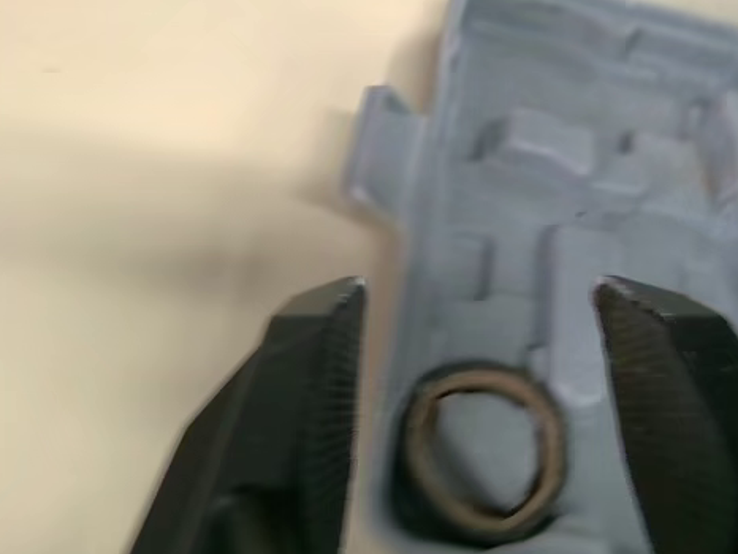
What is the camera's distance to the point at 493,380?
0.155 metres

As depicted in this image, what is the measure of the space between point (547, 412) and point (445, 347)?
30 millimetres

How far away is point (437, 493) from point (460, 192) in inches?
3.47

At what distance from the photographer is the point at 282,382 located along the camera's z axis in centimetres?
6.9

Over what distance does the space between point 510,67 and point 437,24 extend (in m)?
0.033

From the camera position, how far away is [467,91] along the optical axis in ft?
0.687

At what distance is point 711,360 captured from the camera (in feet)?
0.215

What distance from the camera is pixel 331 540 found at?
0.069 meters

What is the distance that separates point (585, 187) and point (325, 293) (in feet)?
0.424

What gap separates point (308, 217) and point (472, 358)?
0.207ft

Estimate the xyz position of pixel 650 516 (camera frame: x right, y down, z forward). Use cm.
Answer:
(3.5, 3.0, 7.5)

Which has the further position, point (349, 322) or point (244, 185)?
point (244, 185)

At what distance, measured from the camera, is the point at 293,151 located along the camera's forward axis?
0.195 meters

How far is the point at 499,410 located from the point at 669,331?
0.089 metres

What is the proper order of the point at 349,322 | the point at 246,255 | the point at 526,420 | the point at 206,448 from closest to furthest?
1. the point at 206,448
2. the point at 349,322
3. the point at 526,420
4. the point at 246,255

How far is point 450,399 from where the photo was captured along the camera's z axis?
0.154 meters

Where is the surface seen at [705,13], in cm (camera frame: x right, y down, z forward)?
(14.5, -11.4, 25.0)

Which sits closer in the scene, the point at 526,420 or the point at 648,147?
the point at 526,420

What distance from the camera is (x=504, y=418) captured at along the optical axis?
153 millimetres

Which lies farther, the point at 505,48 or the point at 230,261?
the point at 505,48

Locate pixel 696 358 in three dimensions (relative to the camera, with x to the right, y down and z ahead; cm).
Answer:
(3.6, 0.9, 6.6)

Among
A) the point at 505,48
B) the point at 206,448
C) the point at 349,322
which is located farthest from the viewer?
the point at 505,48

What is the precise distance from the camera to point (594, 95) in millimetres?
217
